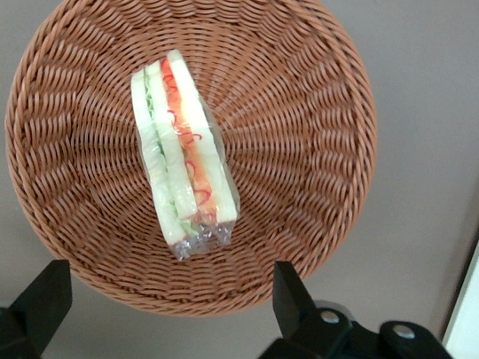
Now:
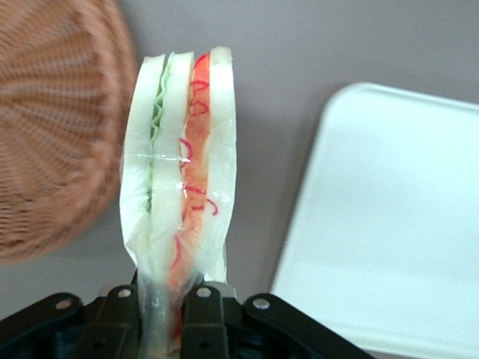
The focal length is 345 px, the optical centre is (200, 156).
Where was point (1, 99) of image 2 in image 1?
hidden
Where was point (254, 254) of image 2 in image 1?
[429, 293]
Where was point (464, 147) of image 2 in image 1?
out of view
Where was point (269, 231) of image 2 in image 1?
[445, 270]
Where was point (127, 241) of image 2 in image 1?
moved
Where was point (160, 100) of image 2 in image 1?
moved
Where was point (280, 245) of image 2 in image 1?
[456, 284]
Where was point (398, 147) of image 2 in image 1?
out of view
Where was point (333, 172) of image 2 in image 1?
out of view
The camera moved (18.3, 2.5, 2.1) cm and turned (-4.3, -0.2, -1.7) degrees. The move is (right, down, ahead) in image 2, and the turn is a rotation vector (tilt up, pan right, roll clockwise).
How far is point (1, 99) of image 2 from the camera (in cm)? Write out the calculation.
In image 1: hidden, so can't triangulate
Depth by eye ≈ 29.0 cm
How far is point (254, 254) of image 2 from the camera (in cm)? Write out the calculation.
In image 1: (429, 293)
Lens distortion: small
Without the rotation = (429, 293) rotated by (4.3, 0.2, 1.7) degrees = (421, 271)
Shift in x = 421 − 254 = 167 px
Pixels from centre = 421 − 200 = 221 px
Depth = (focal length × move right − pixels from centre × move ahead) / shift = (345 × 18.3 − 221 × 2.1) / 167 = (6313.5 − 464.1) / 167 = 5849.4 / 167 = 35.0 cm
